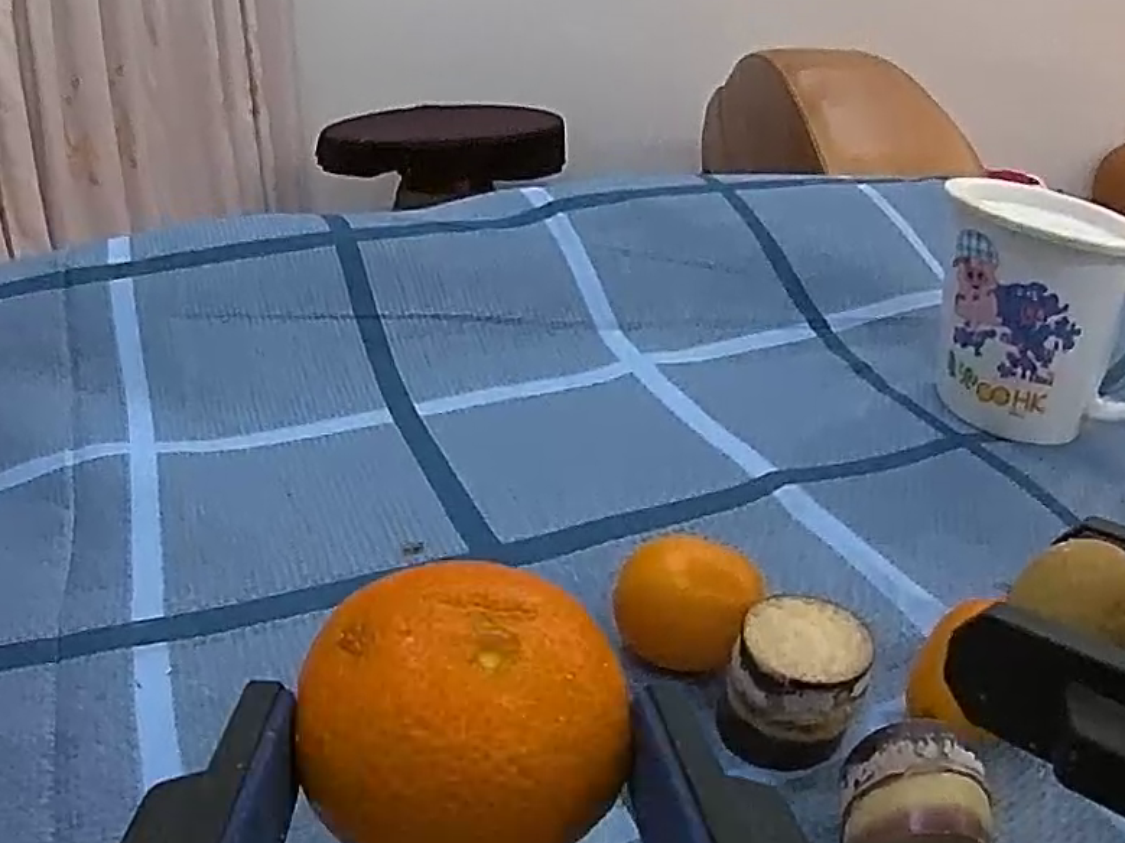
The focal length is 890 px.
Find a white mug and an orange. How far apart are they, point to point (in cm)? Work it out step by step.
White mug: pixel (1044, 266), depth ≈ 28.3 cm
Orange: pixel (459, 696), depth ≈ 10.5 cm
Gap in the image plane ≈ 25.2 cm
Depth gap = 28.3 − 10.5 = 17.8 cm
Distance = √(gap in the image plane² + depth gap²) = √(25.2² + 17.8²) = 30.9 cm
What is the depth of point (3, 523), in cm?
29.8
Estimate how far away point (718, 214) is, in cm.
43.3
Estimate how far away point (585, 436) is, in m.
0.334
